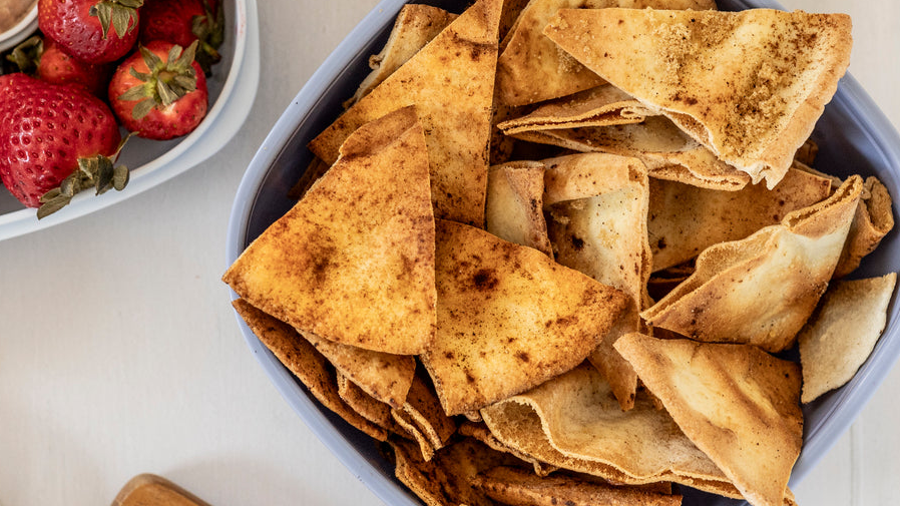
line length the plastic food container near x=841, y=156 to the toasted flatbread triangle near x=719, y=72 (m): 0.05
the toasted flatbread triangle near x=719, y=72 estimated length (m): 0.08
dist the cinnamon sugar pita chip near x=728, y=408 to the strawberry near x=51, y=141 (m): 0.19
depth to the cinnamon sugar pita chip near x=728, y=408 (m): 0.38
